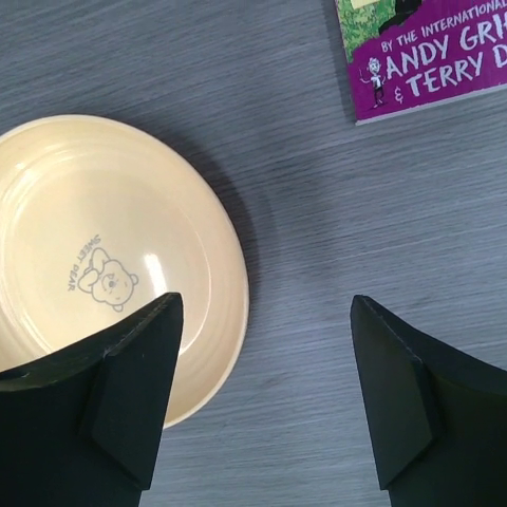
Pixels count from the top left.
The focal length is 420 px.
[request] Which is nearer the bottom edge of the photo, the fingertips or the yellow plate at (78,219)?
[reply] the fingertips
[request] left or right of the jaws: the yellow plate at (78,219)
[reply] left
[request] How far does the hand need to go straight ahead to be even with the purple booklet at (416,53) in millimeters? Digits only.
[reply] 113
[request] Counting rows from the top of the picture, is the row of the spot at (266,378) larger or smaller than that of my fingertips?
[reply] larger
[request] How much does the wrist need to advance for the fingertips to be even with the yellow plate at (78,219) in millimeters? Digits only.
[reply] 95
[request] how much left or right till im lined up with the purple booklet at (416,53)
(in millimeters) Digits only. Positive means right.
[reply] 70
